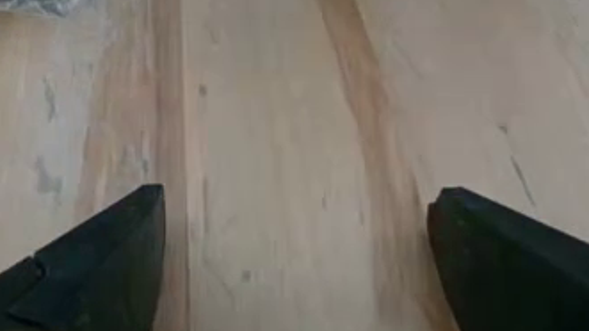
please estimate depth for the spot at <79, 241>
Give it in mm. 79 millimeters.
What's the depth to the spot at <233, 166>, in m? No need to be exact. 0.12 meters.
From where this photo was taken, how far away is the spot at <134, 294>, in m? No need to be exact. 0.09 meters.
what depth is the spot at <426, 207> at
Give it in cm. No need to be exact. 12 centimeters.
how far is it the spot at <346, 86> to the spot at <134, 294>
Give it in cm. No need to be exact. 7 centimeters.
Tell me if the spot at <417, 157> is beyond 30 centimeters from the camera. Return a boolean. False
